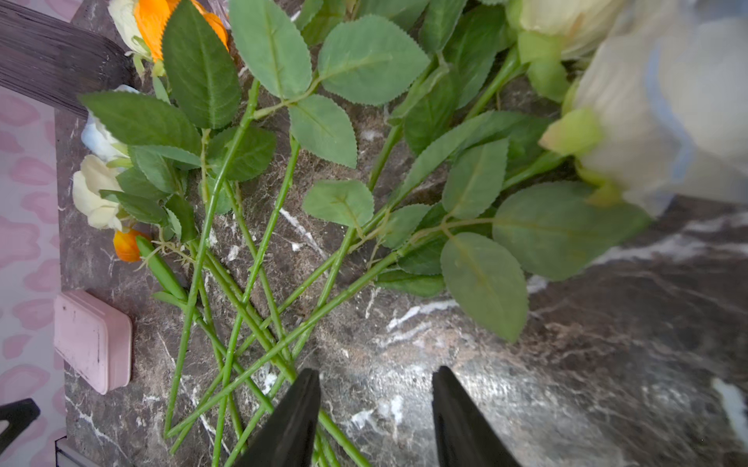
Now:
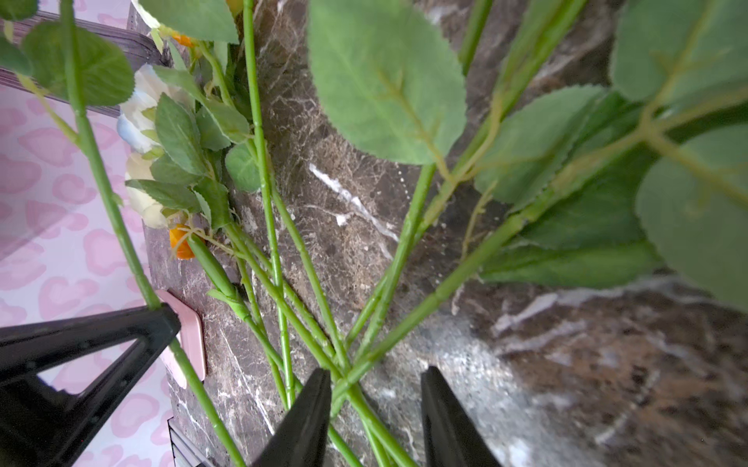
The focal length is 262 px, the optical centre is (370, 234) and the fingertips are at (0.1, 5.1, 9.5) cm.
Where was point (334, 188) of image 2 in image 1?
[292, 223]
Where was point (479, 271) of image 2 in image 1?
[374, 280]
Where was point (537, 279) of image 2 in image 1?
[399, 289]
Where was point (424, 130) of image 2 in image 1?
[352, 214]
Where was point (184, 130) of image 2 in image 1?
[162, 155]
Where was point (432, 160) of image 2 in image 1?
[354, 226]
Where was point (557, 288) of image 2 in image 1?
[418, 302]
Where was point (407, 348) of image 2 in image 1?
[335, 342]
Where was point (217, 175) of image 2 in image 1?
[183, 192]
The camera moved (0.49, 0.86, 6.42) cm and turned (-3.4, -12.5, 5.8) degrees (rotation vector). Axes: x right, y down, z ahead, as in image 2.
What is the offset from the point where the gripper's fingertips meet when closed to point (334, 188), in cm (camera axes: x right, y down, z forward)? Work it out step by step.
Match in image 1: (292, 223)
Lens distortion: small, but non-square pixels can throw off triangulation
Depth ~ 15.7 cm
Right of the camera ~ -2.2 cm
Down from the camera ~ -2.5 cm
From the fingertips = (right, down, depth) - fingertips = (-2.2, -2.5, 15.7) - (0.1, 5.1, 9.5) = (-2.3, -7.6, 6.2) cm
Between the fingers? no
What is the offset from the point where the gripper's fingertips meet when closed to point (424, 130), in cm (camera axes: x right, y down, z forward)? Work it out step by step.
Match in image 1: (352, 214)
Lens distortion: small
Without the rotation = (352, 214) rotated by (3.4, 12.5, -5.8) degrees = (407, 197)
Disparity in y = 197 - 130 = 67 px
Pixels from centre = 197 - 234 = -37 px
Depth = (focal length * move down - pixels from centre * move ahead) / disparity = (262 * 0.86 - (-37) * 6.42) / 67 = (225.32 - (-237.54)) / 67 = 462.86 / 67 = 6.9 cm
Right of the camera ~ 1.4 cm
Down from the camera ~ -2.5 cm
From the fingertips = (right, down, depth) - fingertips = (1.4, -2.5, 6.9) - (0.1, 5.1, 9.5) = (1.3, -7.6, -2.6) cm
Between the fingers? no
